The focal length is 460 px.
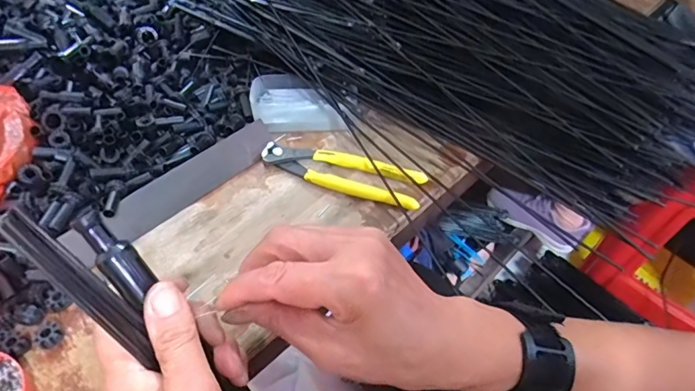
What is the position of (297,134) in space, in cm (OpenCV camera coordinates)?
(-5.6, -6.8, 51.6)

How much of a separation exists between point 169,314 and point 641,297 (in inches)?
45.17

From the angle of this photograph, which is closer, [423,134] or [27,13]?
[423,134]

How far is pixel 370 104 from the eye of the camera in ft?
1.642

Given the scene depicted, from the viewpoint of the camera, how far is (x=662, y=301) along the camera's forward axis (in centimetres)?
104.0

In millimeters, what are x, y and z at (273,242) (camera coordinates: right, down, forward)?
(-38, 24, 235)

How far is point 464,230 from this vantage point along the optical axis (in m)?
1.031

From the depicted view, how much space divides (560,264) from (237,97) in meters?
0.988

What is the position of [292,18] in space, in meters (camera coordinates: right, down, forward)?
(-0.063, -0.205, 0.534)

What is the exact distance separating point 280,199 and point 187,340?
24.3cm

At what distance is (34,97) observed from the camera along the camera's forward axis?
19.77 inches

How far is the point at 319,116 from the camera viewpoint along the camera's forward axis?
518 millimetres

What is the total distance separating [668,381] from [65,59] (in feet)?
2.084

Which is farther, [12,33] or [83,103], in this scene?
[12,33]

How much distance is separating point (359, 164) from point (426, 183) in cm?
7.1

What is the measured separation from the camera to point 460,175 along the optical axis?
1.552ft

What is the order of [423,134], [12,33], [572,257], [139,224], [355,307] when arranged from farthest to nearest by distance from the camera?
[572,257] > [12,33] > [423,134] > [139,224] > [355,307]

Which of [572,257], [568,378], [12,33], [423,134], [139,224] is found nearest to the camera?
[568,378]

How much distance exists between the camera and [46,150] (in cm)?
42.9

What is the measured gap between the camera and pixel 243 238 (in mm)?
418

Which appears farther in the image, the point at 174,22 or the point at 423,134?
the point at 174,22

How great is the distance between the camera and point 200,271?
1.295 feet

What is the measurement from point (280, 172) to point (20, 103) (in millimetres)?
280
